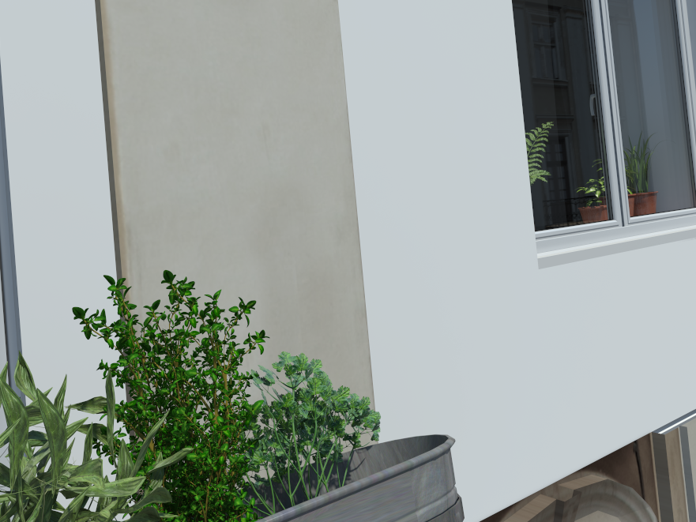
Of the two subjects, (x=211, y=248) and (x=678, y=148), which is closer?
(x=211, y=248)

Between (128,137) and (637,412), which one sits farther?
(637,412)

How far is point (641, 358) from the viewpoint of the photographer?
286 cm

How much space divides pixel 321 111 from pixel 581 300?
1.36m

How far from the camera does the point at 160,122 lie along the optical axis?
1500 mm

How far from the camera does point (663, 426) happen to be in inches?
119

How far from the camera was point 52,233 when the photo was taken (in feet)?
4.77

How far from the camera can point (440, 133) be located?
2165 mm

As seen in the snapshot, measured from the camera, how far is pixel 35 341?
4.73 feet

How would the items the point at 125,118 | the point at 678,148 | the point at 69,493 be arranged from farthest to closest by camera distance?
1. the point at 678,148
2. the point at 125,118
3. the point at 69,493

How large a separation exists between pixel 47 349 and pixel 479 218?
137 cm

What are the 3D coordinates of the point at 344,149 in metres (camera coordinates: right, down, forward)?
(-0.01, -0.29, 1.81)

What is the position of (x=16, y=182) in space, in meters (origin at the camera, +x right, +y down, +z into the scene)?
(-0.68, -0.16, 1.41)

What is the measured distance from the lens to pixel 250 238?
1.64 meters

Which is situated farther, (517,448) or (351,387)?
(517,448)

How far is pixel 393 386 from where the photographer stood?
6.70 ft

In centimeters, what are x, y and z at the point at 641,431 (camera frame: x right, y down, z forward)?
(116, 67, 285)

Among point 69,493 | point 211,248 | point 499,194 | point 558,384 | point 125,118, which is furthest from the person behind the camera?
point 558,384

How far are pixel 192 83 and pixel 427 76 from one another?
856mm

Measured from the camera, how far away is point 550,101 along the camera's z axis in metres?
2.74

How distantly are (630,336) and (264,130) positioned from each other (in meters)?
1.86

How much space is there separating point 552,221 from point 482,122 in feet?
2.14

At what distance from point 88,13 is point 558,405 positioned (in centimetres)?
197
